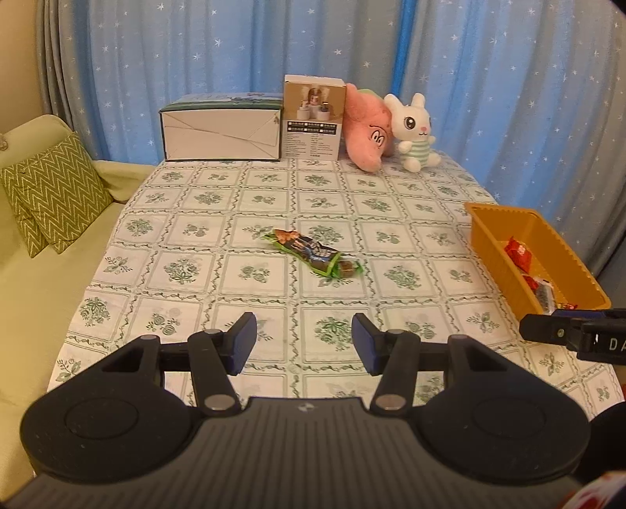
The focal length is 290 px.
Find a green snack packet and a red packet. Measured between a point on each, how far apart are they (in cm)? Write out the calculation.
Green snack packet: pixel (324, 260), depth ≈ 37.9 cm
Red packet: pixel (518, 253), depth ≈ 41.2 cm
Difference in the image plane ≈ 34.7 cm
Depth difference = 41.2 − 37.9 = 3.3 cm
Total distance = √(difference in the image plane² + depth difference²) = √(34.7² + 3.3²) = 34.9 cm
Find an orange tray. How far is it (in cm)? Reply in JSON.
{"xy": [555, 262], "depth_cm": 39.6}
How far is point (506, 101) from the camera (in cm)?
69.8
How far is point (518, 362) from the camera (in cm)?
28.0
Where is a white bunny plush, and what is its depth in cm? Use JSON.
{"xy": [409, 121], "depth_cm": 58.6}
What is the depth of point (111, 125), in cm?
99.7
